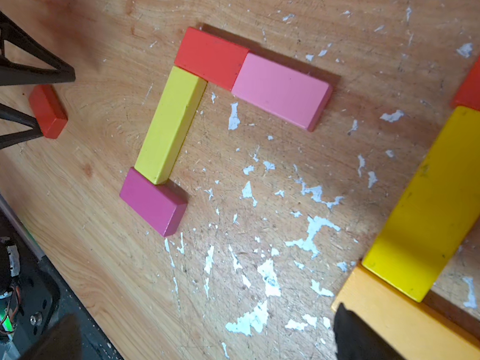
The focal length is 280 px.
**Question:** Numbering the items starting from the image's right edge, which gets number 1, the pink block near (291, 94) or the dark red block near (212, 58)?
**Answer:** the pink block

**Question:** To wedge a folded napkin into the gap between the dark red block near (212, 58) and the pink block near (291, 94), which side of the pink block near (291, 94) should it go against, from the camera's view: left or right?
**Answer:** left

